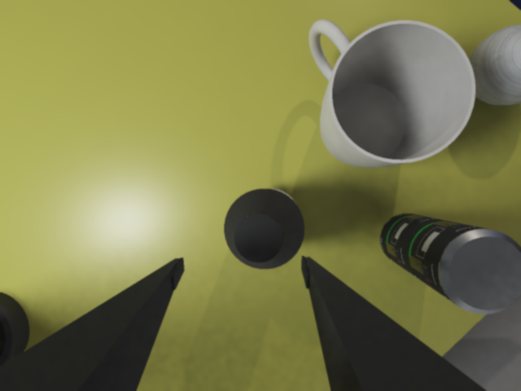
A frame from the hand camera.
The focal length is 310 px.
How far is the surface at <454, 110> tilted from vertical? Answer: 0°
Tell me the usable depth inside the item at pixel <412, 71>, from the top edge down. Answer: 11 centimeters
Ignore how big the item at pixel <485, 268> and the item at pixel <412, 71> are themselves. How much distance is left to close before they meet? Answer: 5 centimeters
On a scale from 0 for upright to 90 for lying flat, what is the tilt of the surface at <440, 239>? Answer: 0°
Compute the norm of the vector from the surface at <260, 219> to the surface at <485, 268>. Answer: 14 centimeters
